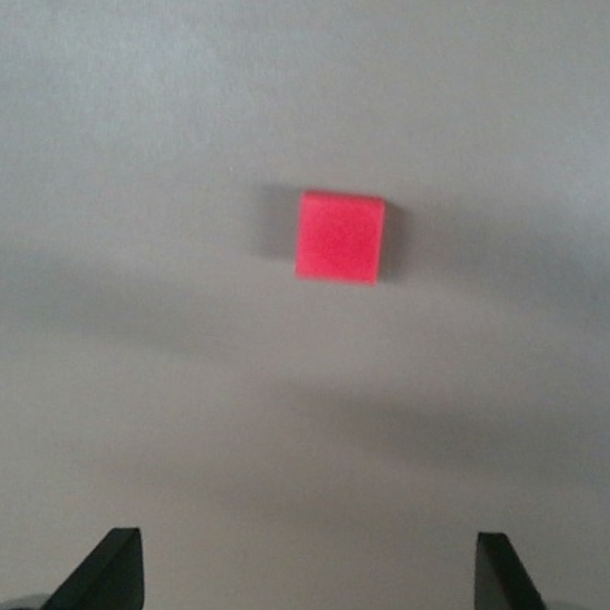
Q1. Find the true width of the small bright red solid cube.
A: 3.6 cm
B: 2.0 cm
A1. A

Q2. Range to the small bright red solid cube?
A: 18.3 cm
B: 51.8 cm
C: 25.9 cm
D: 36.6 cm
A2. C

